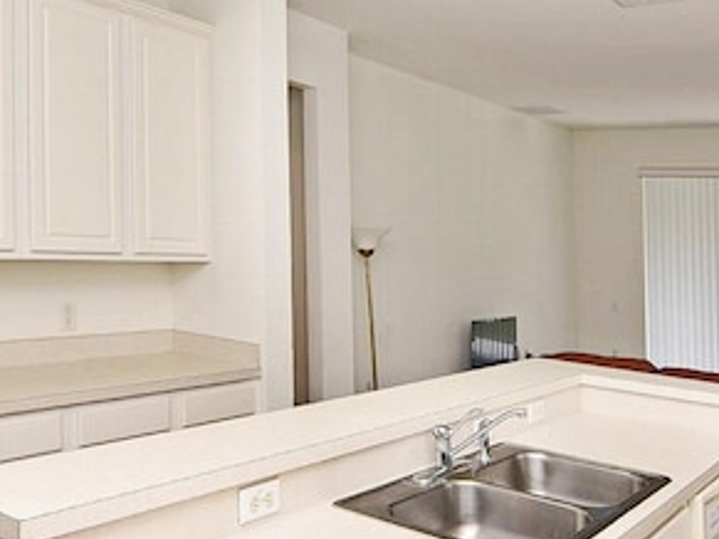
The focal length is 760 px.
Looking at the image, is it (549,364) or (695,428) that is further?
(549,364)

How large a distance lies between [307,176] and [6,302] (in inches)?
69.6

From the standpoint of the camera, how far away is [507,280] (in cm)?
662

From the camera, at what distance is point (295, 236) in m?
4.52

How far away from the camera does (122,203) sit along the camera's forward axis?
333 cm

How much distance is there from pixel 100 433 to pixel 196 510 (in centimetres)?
152

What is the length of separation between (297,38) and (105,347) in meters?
1.94

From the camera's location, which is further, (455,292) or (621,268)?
(621,268)

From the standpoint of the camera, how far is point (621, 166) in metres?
7.64

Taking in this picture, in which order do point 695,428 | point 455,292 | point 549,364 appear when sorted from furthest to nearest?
point 455,292 → point 549,364 → point 695,428

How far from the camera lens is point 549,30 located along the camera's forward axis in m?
4.28

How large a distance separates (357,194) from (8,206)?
2.44 metres

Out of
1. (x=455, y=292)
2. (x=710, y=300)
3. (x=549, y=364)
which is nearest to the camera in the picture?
(x=549, y=364)

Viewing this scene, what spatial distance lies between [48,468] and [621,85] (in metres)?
5.06

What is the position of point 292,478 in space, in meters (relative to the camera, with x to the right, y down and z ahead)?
(-0.14, 0.45, 1.65)

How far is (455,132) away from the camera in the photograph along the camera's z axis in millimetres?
5981

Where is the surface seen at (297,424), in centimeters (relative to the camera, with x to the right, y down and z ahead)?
(-14, 38, 189)

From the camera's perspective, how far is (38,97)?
3.07 meters

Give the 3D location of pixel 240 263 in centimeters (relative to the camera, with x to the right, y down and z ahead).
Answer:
(-52, -2, 353)

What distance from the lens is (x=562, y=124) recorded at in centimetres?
747

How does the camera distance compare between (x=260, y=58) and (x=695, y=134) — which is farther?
(x=695, y=134)

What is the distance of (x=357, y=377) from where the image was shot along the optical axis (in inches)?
195

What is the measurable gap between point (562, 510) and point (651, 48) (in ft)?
11.8
